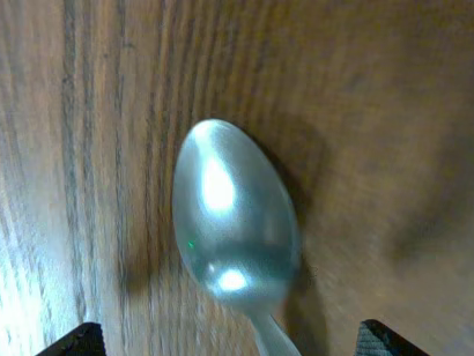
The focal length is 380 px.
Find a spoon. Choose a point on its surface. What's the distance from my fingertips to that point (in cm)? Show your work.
Where the fingertips would meet: at (230, 342), depth ≈ 9.5 cm
Spoon: at (236, 227), depth ≈ 8.8 cm
Forward = object depth - fingertip depth = 8.8 - 9.5 = -0.7 cm
Right of the fingertips ≈ 0.2 cm
Down from the fingertips ≈ -3.0 cm
Distance = √(forward² + right² + down²) = √((-0.7)² + 0.2² + (-3.0)²) = 3.1 cm
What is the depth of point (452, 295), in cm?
11.8
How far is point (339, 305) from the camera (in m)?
0.115
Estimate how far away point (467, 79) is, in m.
0.088
